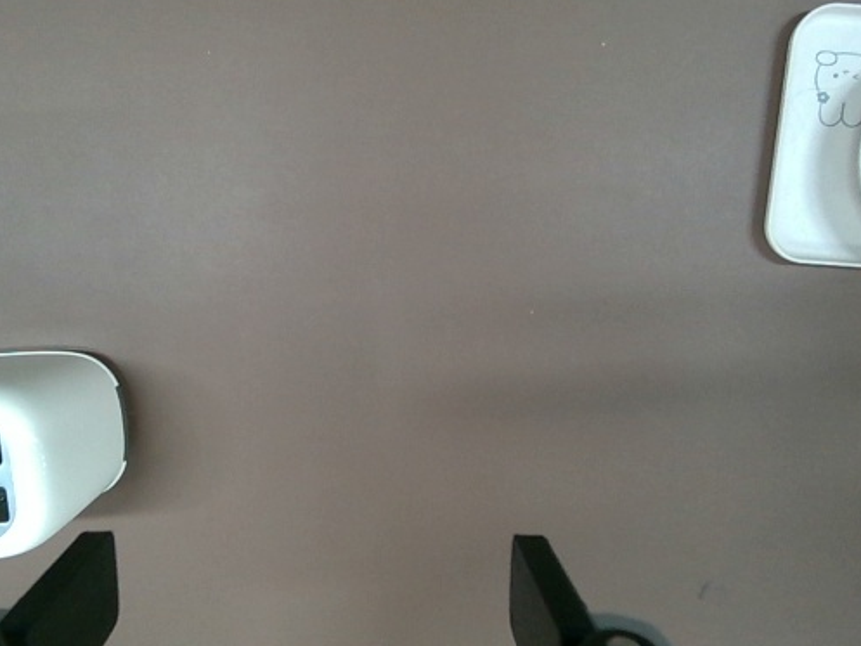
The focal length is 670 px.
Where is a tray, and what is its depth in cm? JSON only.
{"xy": [844, 45], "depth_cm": 58.1}
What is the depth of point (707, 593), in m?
0.632
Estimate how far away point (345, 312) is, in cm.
60.9
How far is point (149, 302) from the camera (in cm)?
60.9
